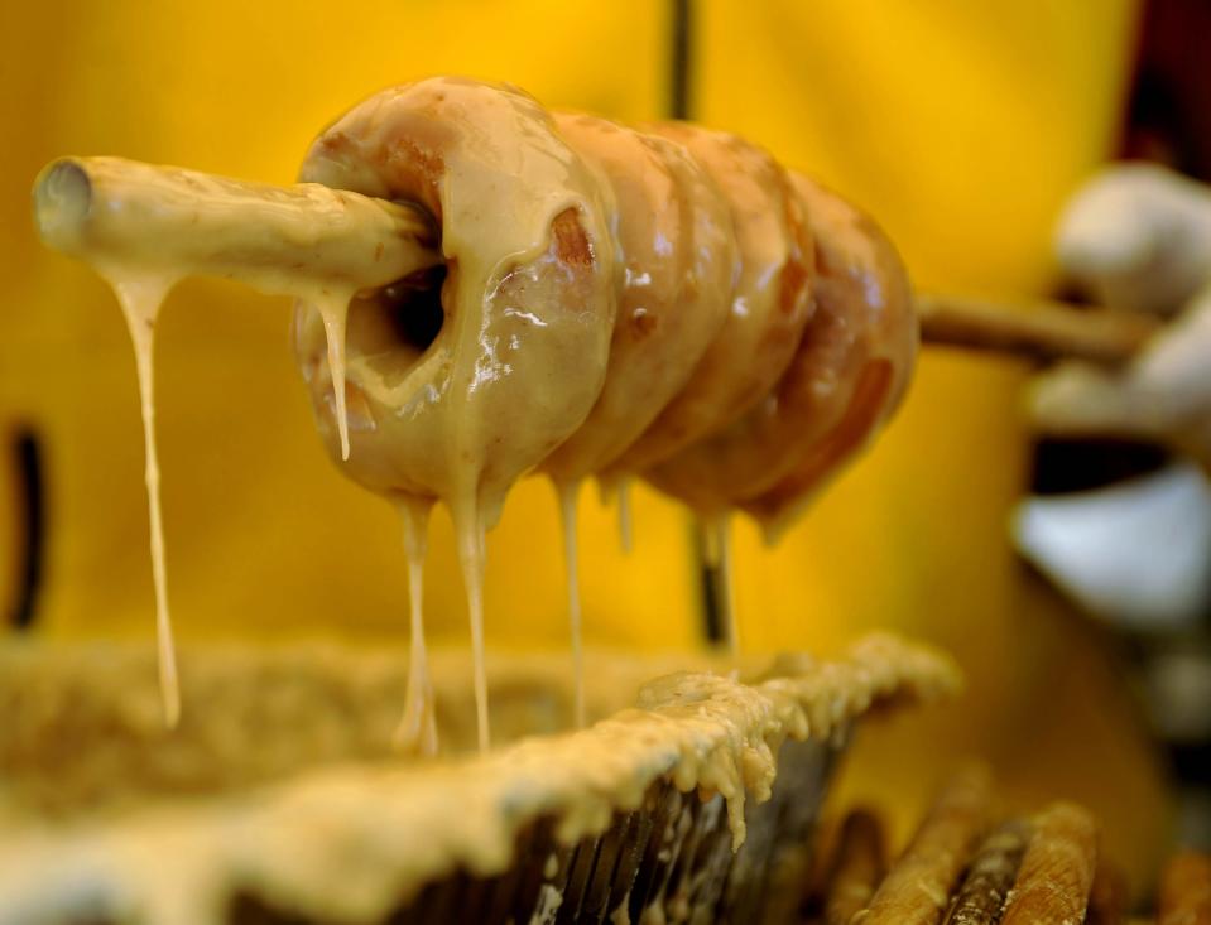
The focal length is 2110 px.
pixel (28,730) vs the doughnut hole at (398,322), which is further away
Pixel (28,730)
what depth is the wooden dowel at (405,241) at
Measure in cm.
About 41.1 cm
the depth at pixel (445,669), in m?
About 0.622 m
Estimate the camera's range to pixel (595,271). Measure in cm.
About 41.3 cm
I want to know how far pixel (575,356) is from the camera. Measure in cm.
About 41.3 cm
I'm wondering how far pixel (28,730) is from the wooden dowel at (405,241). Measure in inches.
About 11.9 in
